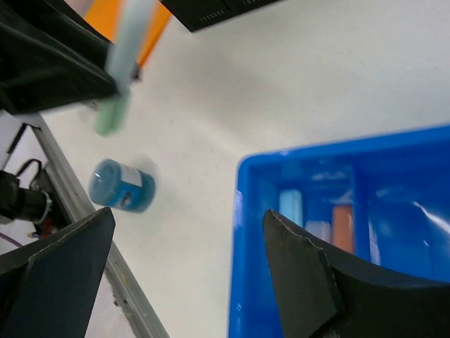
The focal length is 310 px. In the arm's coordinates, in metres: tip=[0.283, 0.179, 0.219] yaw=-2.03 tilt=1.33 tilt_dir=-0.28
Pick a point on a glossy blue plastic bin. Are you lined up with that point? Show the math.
Glossy blue plastic bin: at (393, 177)
Where the gripper would land if lowered straight down: (313, 260)
Offset right in the picture ~ 0.083 m
Offset up in the picture ~ 0.060 m
Picture right, in the arm's axes = (cos(yaw), sin(yaw)) = (cos(-2.03), sin(-2.03)) = (-0.443, -0.896)
Picture up, in the arm's axes = (-sin(yaw), cos(yaw)) = (0.896, -0.443)
Move = offset right * picture right + offset up * picture up = 0.083 * (-0.443, -0.896) + 0.060 * (0.896, -0.443) = (0.017, -0.101) m
New position = tip + move = (0.283, 0.179) + (0.017, -0.101) = (0.300, 0.078) m
Length of the move = sqrt(0.017**2 + (-0.101)**2) = 0.102 m
Lined up (within 0.02 m)? 0.102 >= 0.02, so no
